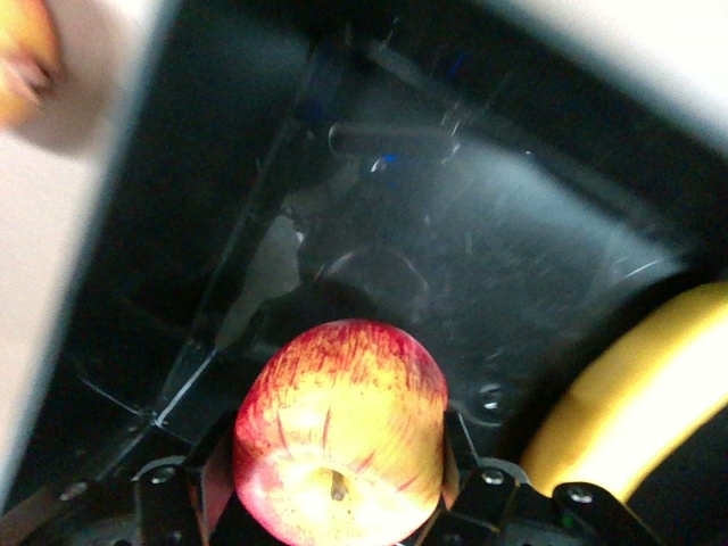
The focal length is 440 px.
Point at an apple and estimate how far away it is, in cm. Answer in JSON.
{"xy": [337, 444], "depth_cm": 11.8}
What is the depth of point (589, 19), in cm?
16.9
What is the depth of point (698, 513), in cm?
23.3
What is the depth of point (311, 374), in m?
0.126
